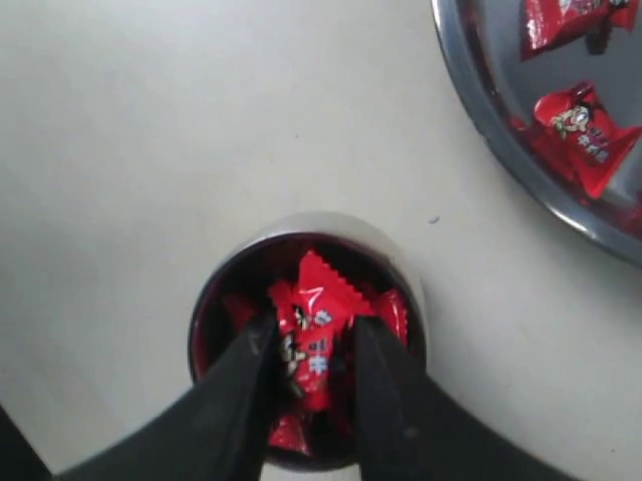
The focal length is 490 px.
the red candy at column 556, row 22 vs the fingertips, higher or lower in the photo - higher
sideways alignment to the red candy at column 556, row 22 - right 9 centimeters
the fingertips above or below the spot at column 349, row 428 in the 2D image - above
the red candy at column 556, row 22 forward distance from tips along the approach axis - 10 centimeters
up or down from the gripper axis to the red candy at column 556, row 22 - up
